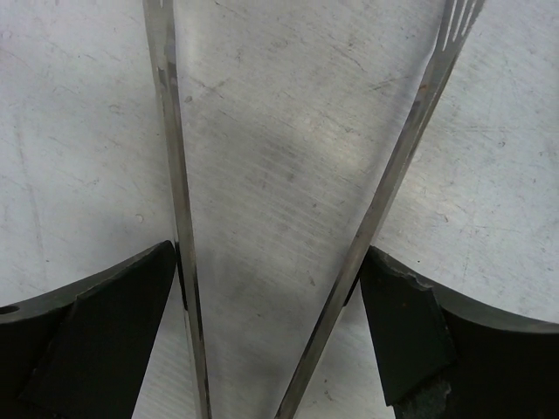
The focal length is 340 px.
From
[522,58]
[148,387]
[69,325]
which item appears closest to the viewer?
[69,325]

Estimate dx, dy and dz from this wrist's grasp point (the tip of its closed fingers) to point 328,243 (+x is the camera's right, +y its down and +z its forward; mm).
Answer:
(28, -4, 1)

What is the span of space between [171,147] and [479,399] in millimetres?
134

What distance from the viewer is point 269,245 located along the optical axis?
152 mm

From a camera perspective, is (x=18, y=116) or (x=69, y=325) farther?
(x=18, y=116)

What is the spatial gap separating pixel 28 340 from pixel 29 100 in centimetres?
12.4

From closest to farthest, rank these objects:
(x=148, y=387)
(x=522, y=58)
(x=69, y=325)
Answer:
(x=69, y=325), (x=522, y=58), (x=148, y=387)

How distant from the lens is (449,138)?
143 millimetres

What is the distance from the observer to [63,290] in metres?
0.093

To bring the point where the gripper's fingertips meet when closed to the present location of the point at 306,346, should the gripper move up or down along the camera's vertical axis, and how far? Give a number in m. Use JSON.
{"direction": "down", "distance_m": 0.044}

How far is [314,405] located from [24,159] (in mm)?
174

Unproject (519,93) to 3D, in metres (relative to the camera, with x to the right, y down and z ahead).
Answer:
(0.099, -0.050, 0.140)

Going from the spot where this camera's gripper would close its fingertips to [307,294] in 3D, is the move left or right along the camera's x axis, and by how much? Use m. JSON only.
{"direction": "right", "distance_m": 0.019}

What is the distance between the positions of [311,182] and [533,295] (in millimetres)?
112

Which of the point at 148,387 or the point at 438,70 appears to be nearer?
the point at 438,70

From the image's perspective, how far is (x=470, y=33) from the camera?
0.449 ft

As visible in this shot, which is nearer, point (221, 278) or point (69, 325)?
point (69, 325)

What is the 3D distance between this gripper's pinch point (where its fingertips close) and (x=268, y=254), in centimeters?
0.3

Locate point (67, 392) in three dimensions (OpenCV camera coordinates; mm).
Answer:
(-48, 41, 77)

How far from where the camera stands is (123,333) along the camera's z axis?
0.103 meters

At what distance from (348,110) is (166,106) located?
0.076m

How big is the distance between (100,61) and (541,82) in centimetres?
18.3

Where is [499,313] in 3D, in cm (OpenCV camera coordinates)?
(5.0, 2.3, 7.7)

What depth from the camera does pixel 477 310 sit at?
0.079 metres

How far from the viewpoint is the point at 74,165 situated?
14.9cm

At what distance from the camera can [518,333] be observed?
0.052 metres

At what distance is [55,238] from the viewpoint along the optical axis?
15.4 centimetres
